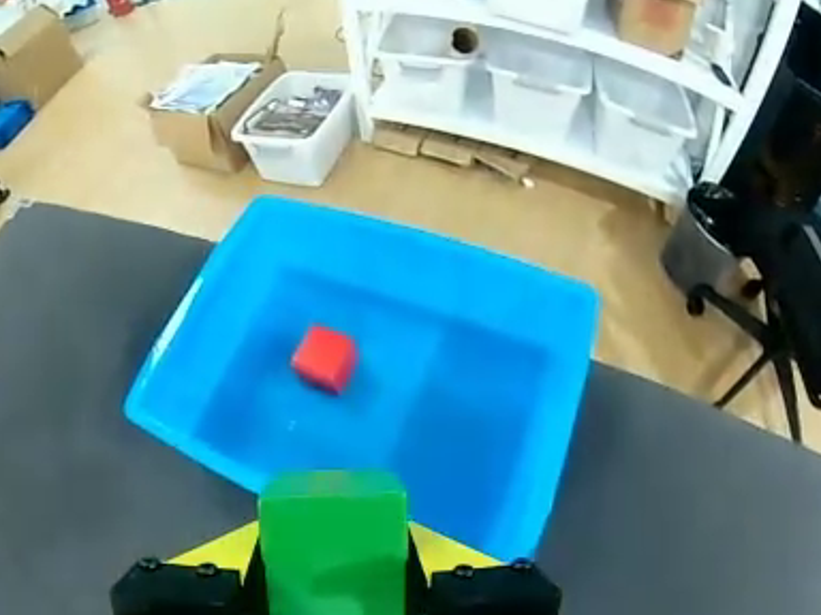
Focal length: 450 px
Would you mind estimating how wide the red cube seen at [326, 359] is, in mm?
approx. 36 mm
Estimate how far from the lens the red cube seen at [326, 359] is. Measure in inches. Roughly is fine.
approx. 11 in
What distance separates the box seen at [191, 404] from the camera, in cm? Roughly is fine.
approx. 28 cm
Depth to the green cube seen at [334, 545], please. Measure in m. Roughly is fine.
approx. 0.10 m
